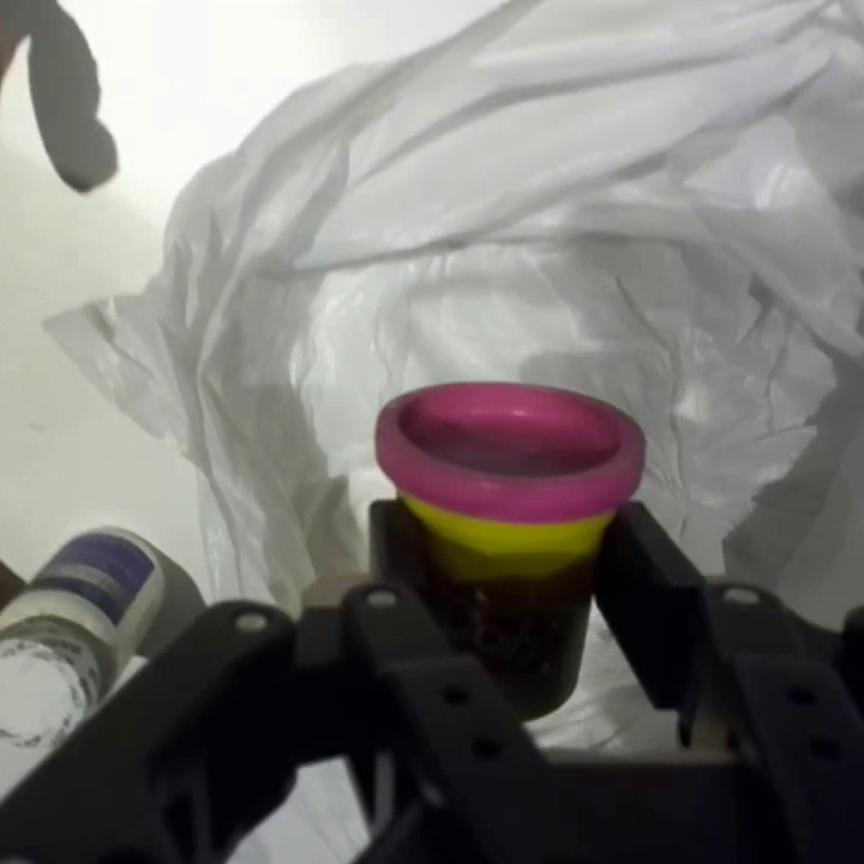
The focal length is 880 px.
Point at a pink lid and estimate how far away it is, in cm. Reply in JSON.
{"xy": [504, 451], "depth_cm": 18.4}
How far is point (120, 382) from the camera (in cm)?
26.1
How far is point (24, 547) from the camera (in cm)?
36.2
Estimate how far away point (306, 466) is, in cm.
33.0
